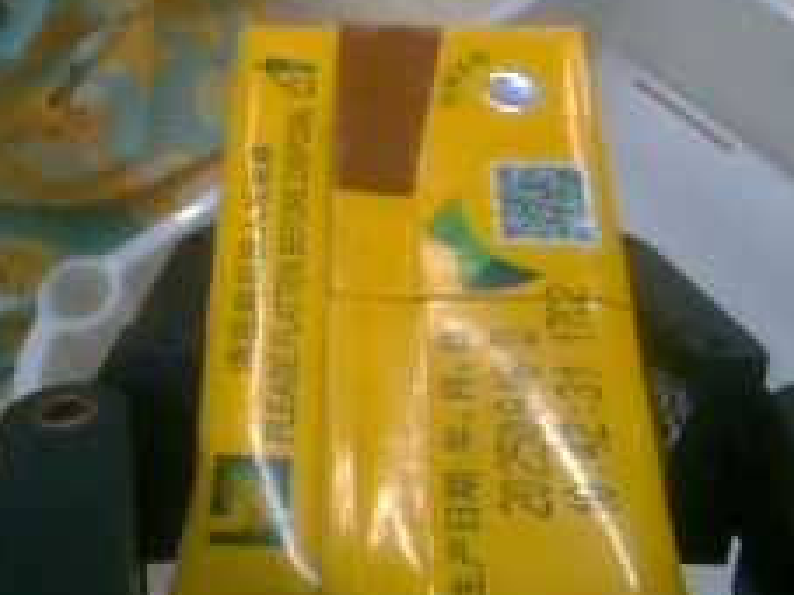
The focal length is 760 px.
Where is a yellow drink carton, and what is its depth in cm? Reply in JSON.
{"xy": [431, 498], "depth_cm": 6.5}
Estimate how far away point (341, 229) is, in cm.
7.6
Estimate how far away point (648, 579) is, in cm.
6.2
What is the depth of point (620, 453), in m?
0.07
